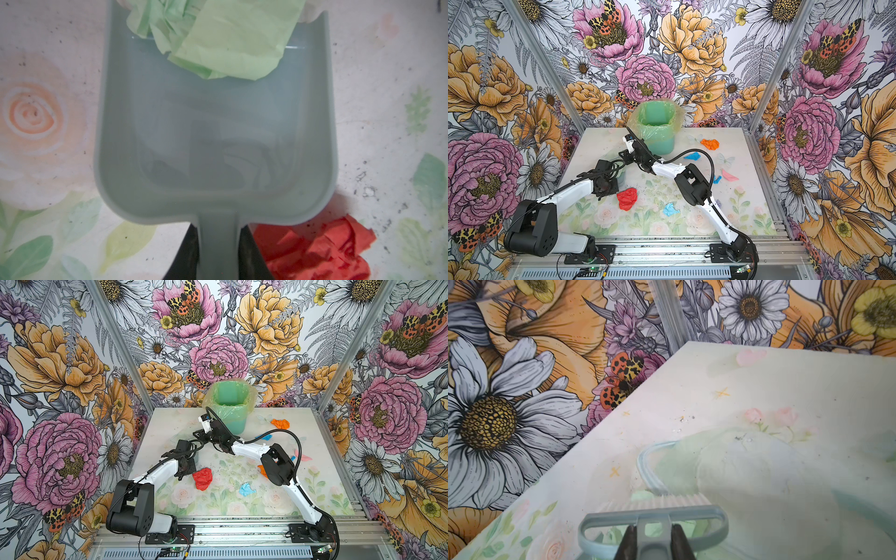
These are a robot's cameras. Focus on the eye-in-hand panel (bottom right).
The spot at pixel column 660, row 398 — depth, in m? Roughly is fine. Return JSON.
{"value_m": 0.38}
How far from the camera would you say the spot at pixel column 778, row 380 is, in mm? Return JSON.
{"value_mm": 291}
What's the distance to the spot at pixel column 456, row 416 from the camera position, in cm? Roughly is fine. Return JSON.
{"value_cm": 28}
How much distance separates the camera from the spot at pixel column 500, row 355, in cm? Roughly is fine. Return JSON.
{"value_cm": 29}
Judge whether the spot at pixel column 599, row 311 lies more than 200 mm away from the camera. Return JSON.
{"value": true}
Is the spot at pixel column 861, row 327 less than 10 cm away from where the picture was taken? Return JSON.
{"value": false}
